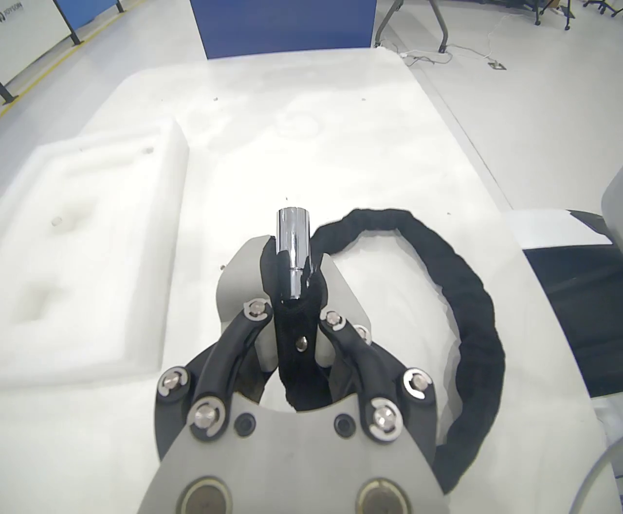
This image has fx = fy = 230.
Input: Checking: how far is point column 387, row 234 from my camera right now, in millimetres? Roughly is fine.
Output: Depth: 231 millimeters.
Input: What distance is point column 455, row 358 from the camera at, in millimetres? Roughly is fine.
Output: It's roughly 168 millimeters from the lens.
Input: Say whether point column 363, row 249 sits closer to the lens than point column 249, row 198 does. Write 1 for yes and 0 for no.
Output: 1
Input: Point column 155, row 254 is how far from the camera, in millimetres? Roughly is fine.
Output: Around 208 millimeters.
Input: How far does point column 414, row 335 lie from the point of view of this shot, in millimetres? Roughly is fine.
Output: It's 179 millimeters away.
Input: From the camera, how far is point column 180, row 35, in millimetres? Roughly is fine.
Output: The depth is 2304 millimeters.
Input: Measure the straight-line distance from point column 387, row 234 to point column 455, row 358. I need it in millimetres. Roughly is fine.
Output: That's roughly 120 millimeters.
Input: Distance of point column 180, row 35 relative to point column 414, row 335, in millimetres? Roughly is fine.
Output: I get 3521 millimeters.
